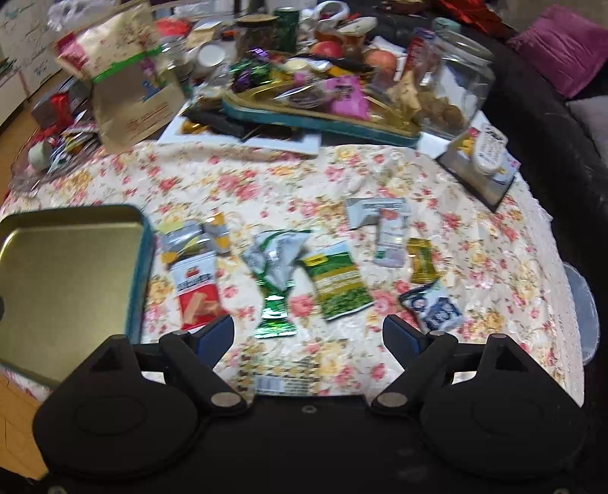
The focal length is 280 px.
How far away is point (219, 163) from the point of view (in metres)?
0.344

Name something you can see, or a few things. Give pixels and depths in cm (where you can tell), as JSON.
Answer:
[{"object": "book", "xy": [476, 178], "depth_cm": 36.0}, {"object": "patterned packet", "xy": [281, 376], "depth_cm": 20.9}, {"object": "green twisted candy", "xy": [275, 281], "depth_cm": 24.9}, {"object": "glass jar", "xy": [456, 83]}, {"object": "blue-white packet", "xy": [433, 308], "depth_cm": 25.1}, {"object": "green pea packet", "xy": [338, 285], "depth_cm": 26.2}]

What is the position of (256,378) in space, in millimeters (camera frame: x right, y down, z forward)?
(-43, 103, 207)

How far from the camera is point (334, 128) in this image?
0.359 meters

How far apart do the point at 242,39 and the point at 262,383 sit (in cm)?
54.9

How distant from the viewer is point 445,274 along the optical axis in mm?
288

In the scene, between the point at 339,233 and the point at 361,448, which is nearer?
the point at 361,448

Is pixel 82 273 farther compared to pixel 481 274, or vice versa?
pixel 481 274

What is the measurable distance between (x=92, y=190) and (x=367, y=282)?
1.245ft

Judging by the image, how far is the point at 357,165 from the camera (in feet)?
1.143

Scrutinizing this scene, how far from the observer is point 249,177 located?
337mm

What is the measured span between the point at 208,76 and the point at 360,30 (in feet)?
1.263

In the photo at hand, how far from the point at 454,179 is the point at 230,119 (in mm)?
337

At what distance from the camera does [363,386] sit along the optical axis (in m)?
0.225

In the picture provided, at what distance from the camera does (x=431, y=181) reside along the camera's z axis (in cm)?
36.0

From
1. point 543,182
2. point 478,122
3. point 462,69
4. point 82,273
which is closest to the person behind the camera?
point 82,273

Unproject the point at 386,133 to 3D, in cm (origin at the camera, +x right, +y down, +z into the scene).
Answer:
(10.7, -16.4, 36.8)

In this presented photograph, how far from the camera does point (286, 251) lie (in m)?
0.255
